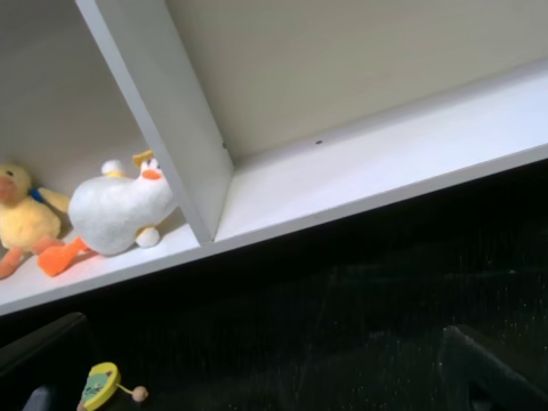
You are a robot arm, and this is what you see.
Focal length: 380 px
Query: I'm trying to figure out if the surface at (121, 43) or the surface at (47, 392) is closer to the camera. Which?
Result: the surface at (47, 392)
Query: depth of the surface at (67, 104)
Result: about 16.5 inches
Query: Distance of the surface at (315, 201) from the lens?
Result: about 12.6 inches
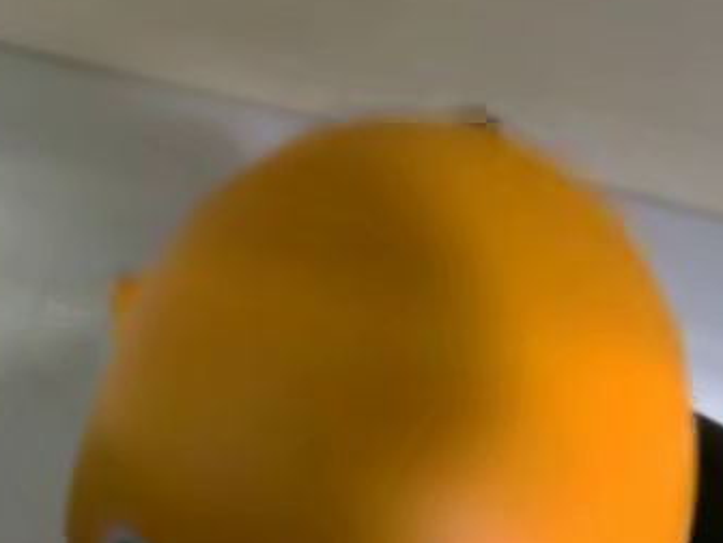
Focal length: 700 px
Query: depth of the surface at (657, 276)
Result: about 8.8 inches
Query: Distance of the surface at (678, 248) from the lens?
Result: about 9.1 inches
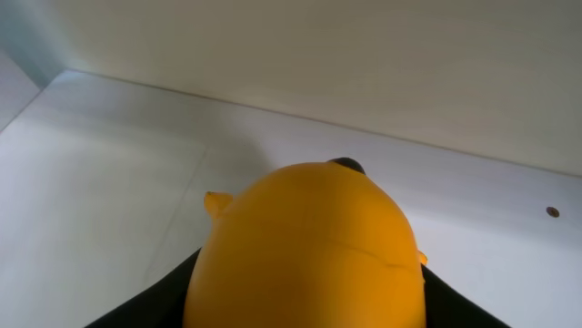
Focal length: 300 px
Query: depth of the surface at (32, 210)
Result: about 7.5 inches
Query: Distance of the surface at (568, 119) from the lens?
Result: about 7.5 inches
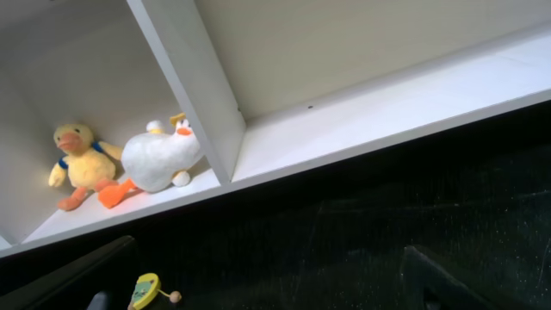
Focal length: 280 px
Query: depth of the surface at (225, 182)
Result: about 12.6 inches
Query: Distance of the surface at (205, 209) from the lens?
Result: about 18.1 inches
